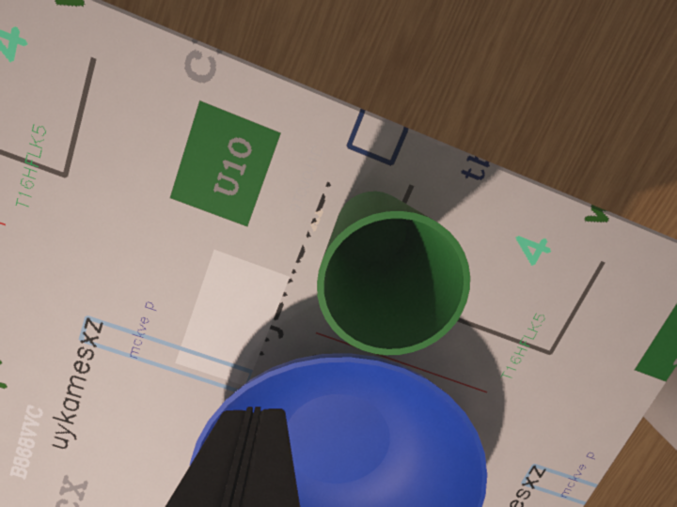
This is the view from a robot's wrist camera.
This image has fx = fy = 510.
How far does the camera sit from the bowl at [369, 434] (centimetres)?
35.4 centimetres
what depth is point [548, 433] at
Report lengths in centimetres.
36.2 centimetres
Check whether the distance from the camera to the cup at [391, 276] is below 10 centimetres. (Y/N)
N
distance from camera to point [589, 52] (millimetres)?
916 millimetres
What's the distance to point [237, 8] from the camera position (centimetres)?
88.1 centimetres
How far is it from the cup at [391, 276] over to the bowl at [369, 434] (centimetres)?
12.9 centimetres
